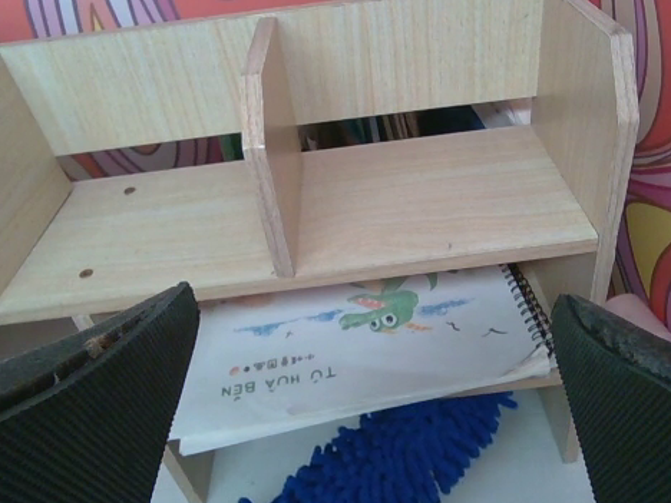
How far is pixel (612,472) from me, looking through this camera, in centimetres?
10.9 cm

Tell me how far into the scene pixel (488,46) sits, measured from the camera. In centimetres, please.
38.3 cm

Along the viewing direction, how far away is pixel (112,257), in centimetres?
38.0 cm

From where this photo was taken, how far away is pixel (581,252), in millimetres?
329 mm

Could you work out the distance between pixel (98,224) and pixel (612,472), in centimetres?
38.2 cm

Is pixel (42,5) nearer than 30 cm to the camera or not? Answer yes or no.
no

